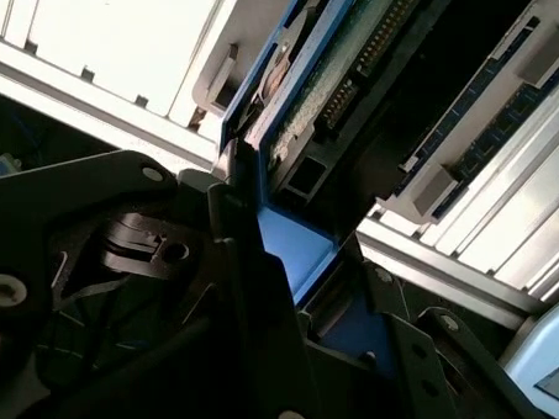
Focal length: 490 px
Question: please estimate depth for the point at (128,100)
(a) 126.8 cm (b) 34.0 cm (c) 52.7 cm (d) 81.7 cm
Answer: (b)

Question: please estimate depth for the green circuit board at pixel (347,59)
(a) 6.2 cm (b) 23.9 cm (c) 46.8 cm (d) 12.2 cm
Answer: (d)

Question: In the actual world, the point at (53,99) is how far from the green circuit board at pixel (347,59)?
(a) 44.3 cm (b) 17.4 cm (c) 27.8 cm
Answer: (c)

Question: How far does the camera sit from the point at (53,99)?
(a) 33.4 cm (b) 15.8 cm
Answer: (a)

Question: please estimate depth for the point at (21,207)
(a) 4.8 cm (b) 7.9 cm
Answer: (b)

